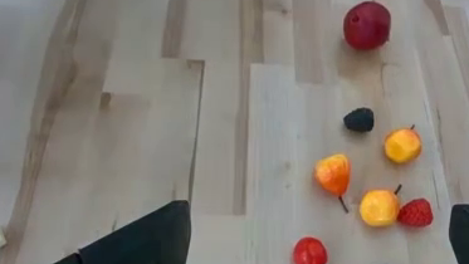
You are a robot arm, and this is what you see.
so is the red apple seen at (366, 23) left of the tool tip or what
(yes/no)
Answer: No
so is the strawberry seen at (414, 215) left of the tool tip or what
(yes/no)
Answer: No
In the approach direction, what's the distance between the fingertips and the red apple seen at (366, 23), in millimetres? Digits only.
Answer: 311
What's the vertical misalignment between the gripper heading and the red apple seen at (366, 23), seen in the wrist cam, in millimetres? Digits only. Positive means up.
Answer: 35
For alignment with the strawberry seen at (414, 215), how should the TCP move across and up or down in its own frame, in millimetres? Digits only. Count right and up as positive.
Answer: [92, -106]
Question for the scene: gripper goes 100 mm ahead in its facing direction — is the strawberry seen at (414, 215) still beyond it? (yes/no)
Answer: Yes
